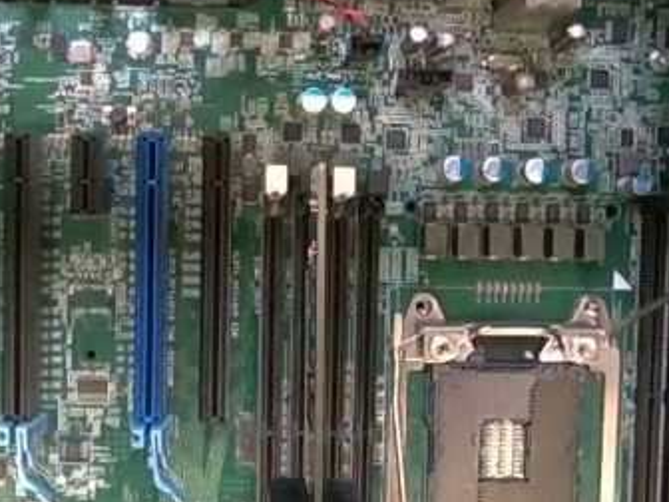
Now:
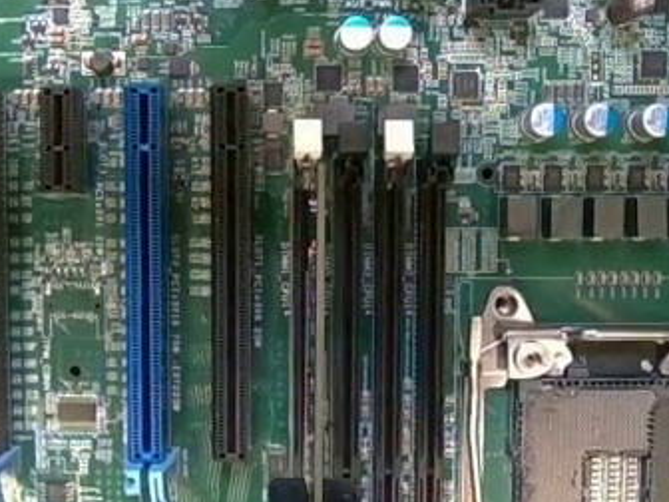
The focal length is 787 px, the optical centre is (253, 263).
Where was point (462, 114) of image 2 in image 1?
[393, 161]
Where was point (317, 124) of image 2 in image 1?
[284, 168]
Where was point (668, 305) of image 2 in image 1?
[544, 309]
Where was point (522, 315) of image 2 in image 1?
[436, 315]
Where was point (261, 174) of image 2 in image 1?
[239, 204]
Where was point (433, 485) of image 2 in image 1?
[367, 444]
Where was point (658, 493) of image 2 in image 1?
[536, 451]
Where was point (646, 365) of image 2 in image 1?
[528, 354]
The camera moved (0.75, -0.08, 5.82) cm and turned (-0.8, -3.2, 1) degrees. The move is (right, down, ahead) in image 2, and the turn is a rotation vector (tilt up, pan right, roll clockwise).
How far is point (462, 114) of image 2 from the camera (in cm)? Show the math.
In image 1: (393, 161)
Lens distortion: small
Without the rotation = (393, 161) rotated by (0.8, 3.2, -1) degrees = (437, 146)
Shift in y = 146 − 114 = 32 px
Pixels from centre = 146 − 263 = -117 px
Depth = (focal length × move down − pixels from centre × move ahead) / shift = (787 × (-0.08) − (-117) × 5.82) / 32 = (-62.96 − (-680.94)) / 32 = 617.98 / 32 = 19.3 cm
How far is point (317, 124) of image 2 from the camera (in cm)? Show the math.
In image 1: (284, 168)
Lens distortion: small
Without the rotation = (284, 168) rotated by (0.8, 3.2, -1) degrees = (326, 156)
Shift in y = 156 − 124 = 32 px
Pixels from centre = 156 − 263 = -107 px
Depth = (focal length × move down − pixels from centre × move ahead) / shift = (787 × (-0.08) − (-107) × 5.82) / 32 = (-62.96 − (-622.74)) / 32 = 559.78 / 32 = 17.5 cm
